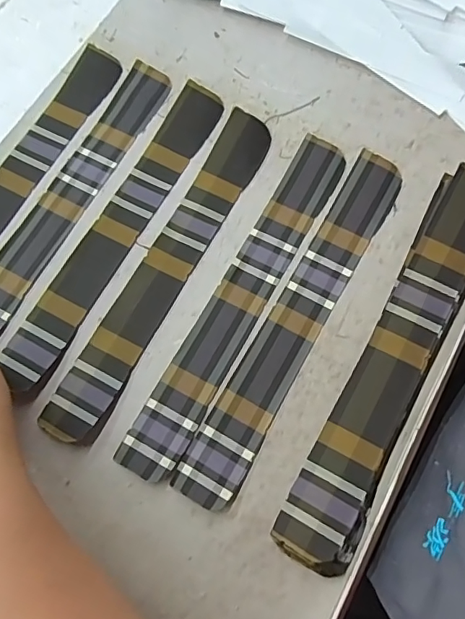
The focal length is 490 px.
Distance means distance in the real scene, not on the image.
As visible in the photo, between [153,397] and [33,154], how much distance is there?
8.41 inches

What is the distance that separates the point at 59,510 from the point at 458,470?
22.6 cm

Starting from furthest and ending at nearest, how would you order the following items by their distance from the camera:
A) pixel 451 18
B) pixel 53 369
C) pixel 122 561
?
1. pixel 451 18
2. pixel 53 369
3. pixel 122 561

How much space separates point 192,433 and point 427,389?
0.480 ft

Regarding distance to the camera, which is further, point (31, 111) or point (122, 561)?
point (31, 111)

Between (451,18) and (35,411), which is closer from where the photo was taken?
(35,411)

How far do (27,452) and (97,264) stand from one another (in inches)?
5.19

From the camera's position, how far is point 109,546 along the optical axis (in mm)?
288

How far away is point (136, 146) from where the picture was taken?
37.3 cm

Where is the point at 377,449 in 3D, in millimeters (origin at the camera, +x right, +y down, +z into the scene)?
(83, 81, 281)

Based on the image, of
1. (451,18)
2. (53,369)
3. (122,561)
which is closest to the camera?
(122,561)

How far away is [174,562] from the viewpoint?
0.28m

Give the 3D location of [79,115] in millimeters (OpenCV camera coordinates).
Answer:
(-120, -153, 384)

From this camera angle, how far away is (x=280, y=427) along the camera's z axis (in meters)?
0.30

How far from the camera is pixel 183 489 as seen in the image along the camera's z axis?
0.29m

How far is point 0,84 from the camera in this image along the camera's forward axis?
0.40m

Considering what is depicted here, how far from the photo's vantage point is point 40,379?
1.034 ft

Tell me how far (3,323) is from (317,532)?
0.24 m

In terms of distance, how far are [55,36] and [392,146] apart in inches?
11.53

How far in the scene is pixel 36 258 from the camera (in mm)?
348

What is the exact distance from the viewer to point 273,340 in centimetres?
32.1

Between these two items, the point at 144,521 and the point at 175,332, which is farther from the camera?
the point at 175,332

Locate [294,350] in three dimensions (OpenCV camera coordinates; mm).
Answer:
(41, 27, 318)
